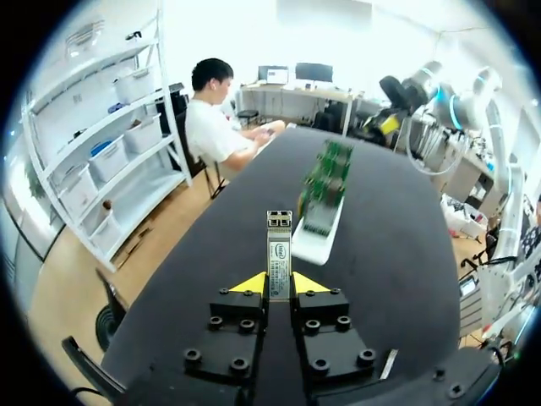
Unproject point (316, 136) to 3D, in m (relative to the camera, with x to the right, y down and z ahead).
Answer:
(0.168, -0.313, 0.737)

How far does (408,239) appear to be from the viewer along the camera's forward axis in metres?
0.35

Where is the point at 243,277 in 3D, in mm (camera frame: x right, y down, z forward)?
(-63, 126, 295)

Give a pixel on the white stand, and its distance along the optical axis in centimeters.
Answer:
(312,244), 34.5 centimeters

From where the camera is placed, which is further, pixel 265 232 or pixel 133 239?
pixel 133 239

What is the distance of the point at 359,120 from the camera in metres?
2.09

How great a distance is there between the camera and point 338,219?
395 millimetres

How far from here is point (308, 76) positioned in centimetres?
217.8

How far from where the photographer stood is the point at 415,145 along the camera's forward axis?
2.08 metres

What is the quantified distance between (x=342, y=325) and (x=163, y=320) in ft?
1.03

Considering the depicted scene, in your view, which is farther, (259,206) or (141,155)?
(141,155)

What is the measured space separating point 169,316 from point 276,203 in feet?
1.13

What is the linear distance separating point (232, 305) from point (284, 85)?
3033 millimetres

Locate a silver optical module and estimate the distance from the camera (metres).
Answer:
(280,252), 0.115 metres

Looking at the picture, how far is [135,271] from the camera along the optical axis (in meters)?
0.95

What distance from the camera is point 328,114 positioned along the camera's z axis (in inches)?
83.10

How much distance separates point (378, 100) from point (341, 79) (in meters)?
0.68

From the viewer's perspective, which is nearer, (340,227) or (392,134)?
(340,227)

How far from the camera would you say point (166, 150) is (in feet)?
5.06
